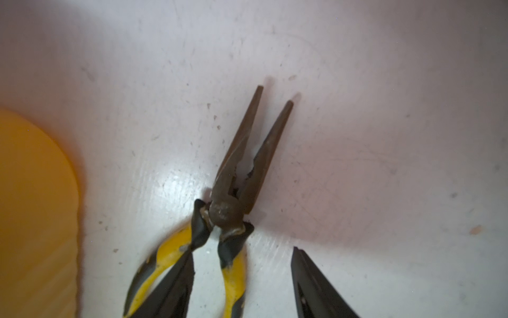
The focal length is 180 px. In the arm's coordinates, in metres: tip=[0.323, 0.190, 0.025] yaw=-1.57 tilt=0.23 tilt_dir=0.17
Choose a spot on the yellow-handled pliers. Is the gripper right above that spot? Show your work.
Yellow-handled pliers: pixel (231, 203)
Spot straight below the gripper: (249, 241)
Gap right in the image ≈ -0.009 m
Gap up in the image ≈ 0.030 m
Image right, in the arm's axes = (cos(yaw), sin(yaw)) = (cos(-1.57), sin(-1.57)) = (0.001, -1.000)
Image up, in the arm's axes = (-sin(yaw), cos(yaw)) = (1.000, 0.001)
Move = gap right · image right + gap up · image up = -0.009 · (0.001, -1.000) + 0.030 · (1.000, 0.001) = (0.030, 0.009) m
New position = tip + move = (0.323, 0.190) + (0.030, 0.009) = (0.353, 0.199) m
Distance to move = √(0.030² + 0.009²) = 0.031 m
Lined up (within 0.02 m)? 0.031 ≥ 0.02, so no
